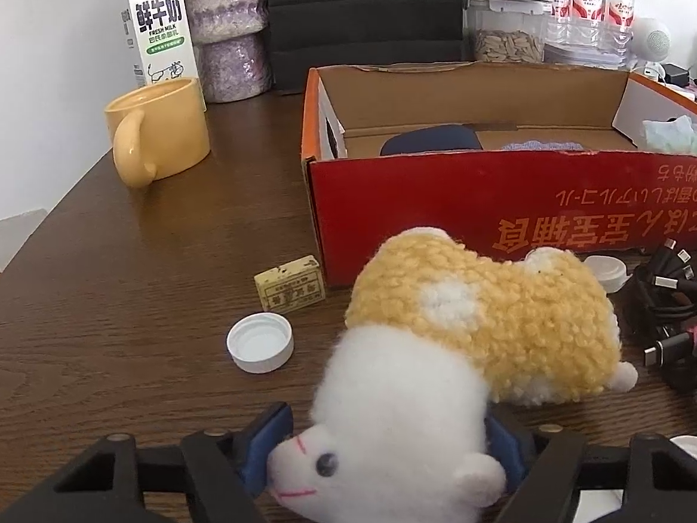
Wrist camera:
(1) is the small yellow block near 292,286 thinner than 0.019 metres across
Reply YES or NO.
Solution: NO.
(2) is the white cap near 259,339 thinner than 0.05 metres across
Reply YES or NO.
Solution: YES.
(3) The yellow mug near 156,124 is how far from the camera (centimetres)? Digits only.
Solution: 33.0
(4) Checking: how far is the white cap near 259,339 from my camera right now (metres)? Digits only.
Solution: 0.194
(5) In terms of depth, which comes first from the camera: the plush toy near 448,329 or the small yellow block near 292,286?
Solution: plush toy
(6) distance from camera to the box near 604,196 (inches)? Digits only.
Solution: 8.2
